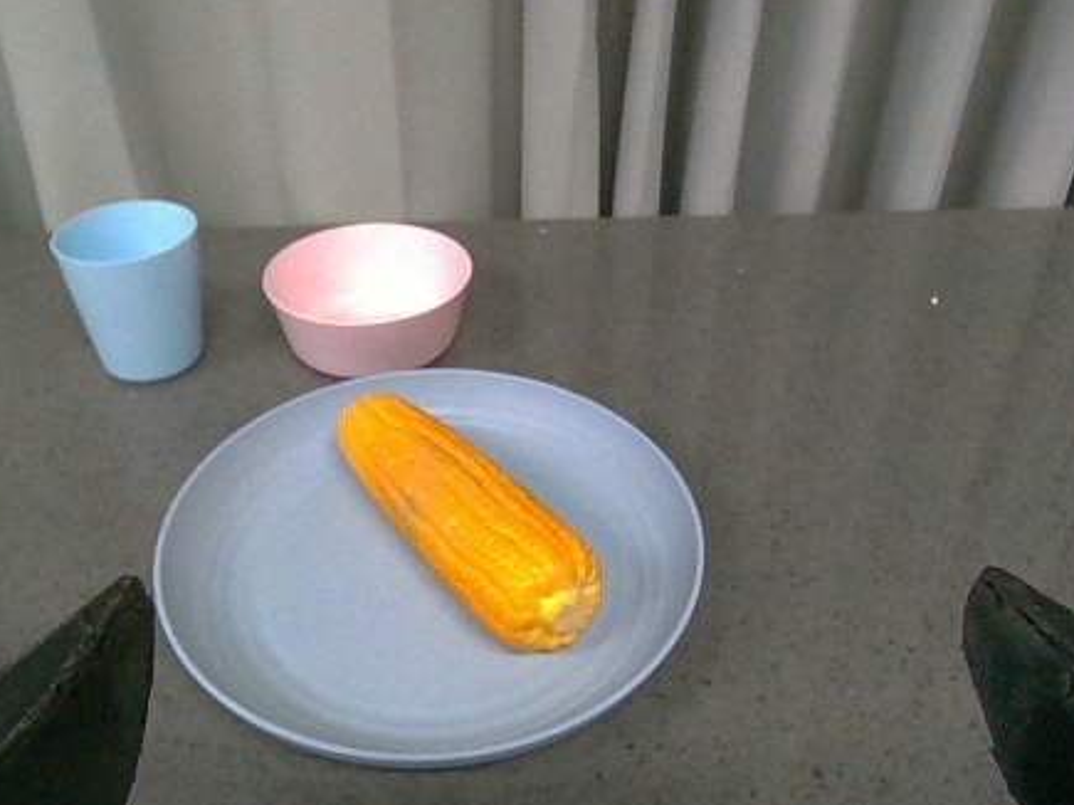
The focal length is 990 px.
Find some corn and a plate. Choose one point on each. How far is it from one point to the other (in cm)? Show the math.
Corn: at (492, 542), depth: about 37.6 cm
Plate: at (307, 616), depth: about 39.9 cm
Gap in the image plane: about 8.2 cm
Depth gap = 39.9 - 37.6 = 2.3 cm
Straight-line distance = sqrt(gap in the image plane^2 + depth gap^2) = sqrt(8.2^2 + 2.3^2) = 8.5 cm
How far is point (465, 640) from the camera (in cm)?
38.9
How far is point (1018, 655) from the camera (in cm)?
9.0
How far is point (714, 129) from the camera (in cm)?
68.8
